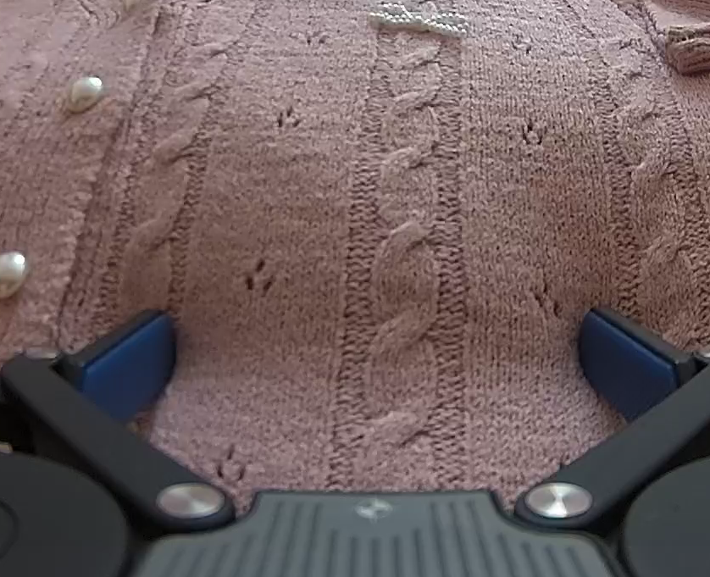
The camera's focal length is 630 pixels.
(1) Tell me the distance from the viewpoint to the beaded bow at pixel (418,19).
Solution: 20.9 cm
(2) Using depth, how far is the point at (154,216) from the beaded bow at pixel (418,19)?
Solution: 11.9 cm
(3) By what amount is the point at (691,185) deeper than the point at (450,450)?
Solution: 2.9 cm
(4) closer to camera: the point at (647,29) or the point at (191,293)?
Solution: The point at (191,293)
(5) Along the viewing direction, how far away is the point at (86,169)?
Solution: 16.6 cm
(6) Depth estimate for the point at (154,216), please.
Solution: 15.7 cm
